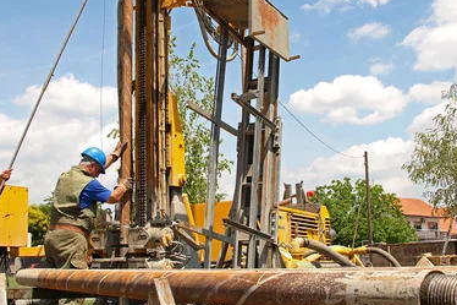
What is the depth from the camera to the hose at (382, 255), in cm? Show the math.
Edge pixels: (366, 247), (400, 266)
Real span parallel to the image plane ≈ 37.1 cm
Apparent span = √((400 − 366)² + (266 − 247)²) = 39 px
Focal length ≈ 640 px
Depth = focal length × real span / apparent span = 640 × 37.1 / 39 = 608.8 cm
